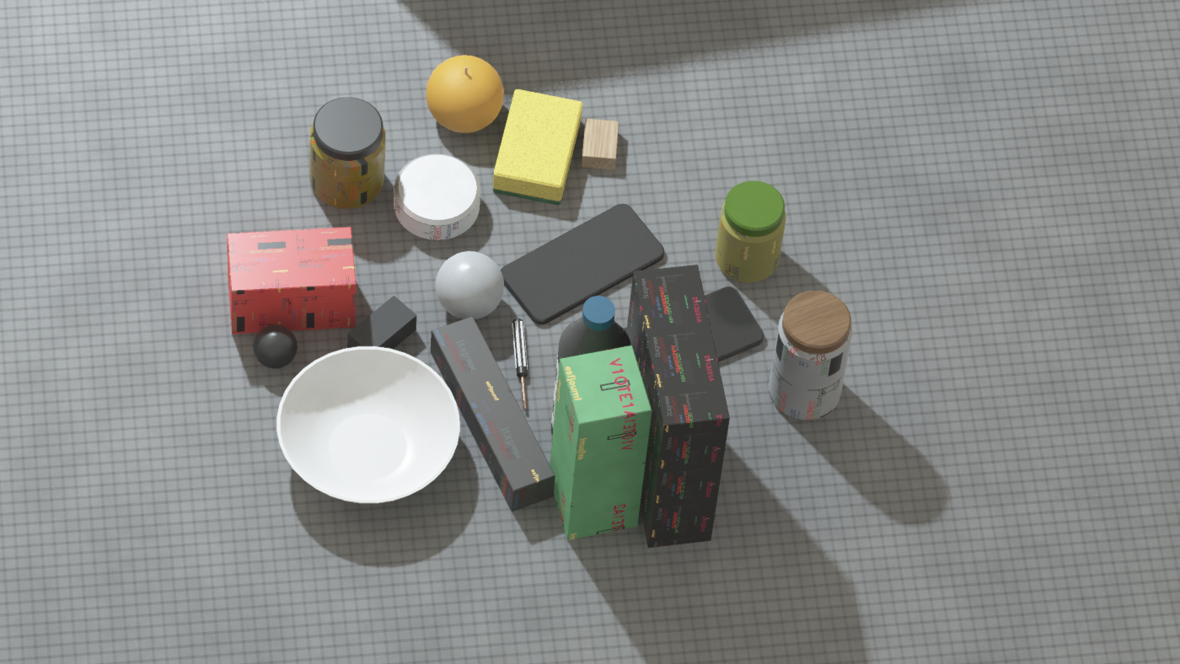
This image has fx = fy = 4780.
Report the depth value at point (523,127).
4.75 meters
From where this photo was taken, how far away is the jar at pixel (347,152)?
4.64 meters
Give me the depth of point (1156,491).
4.60 meters
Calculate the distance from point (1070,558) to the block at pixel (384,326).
0.70 meters
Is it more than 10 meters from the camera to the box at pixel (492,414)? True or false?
false
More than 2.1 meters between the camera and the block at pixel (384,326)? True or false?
true
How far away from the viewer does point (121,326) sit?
4.64 meters
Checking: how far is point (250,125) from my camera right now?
4.77 meters
